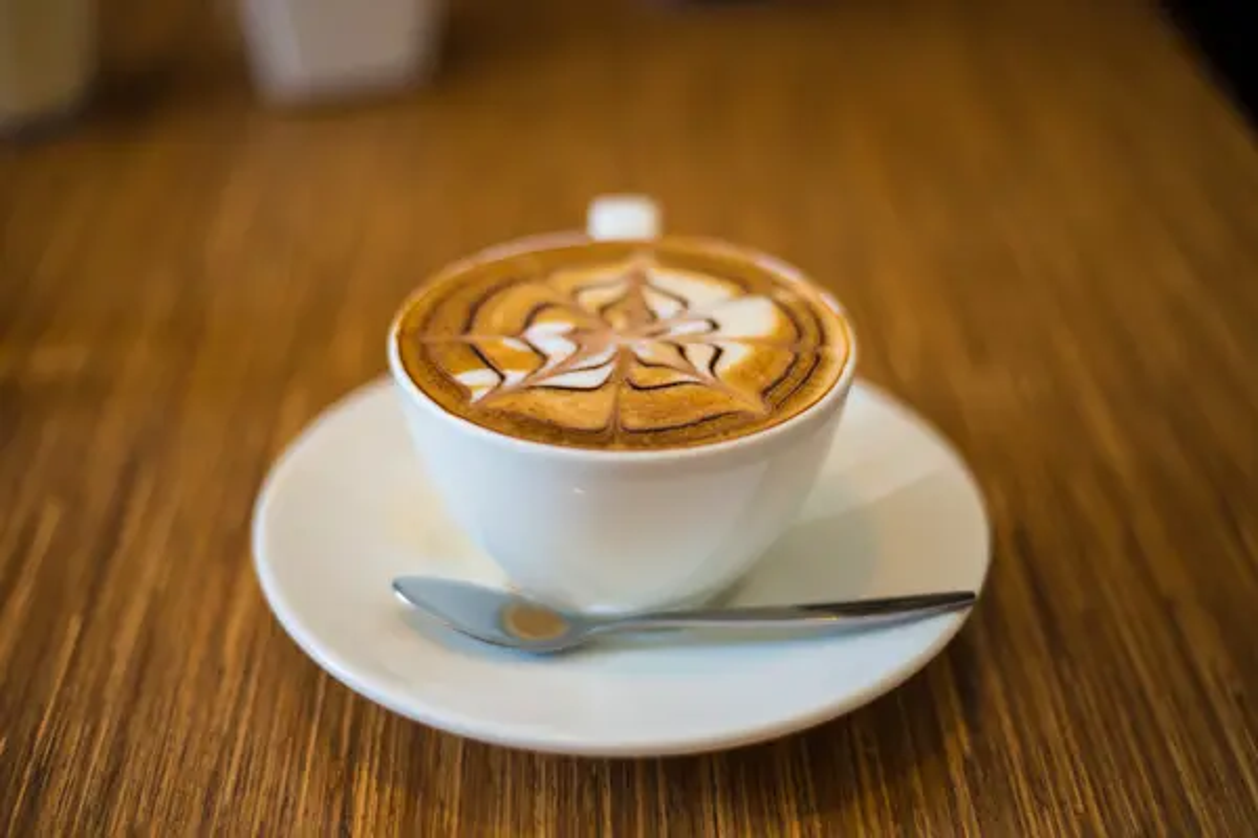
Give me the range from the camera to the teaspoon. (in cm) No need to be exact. 39 cm
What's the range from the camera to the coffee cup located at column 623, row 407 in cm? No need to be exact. 37 cm
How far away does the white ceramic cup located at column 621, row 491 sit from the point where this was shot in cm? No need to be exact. 36 cm
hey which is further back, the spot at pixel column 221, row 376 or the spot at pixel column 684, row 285 The spot at pixel column 221, row 376
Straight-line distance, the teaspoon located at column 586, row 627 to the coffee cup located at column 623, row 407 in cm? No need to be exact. 5 cm
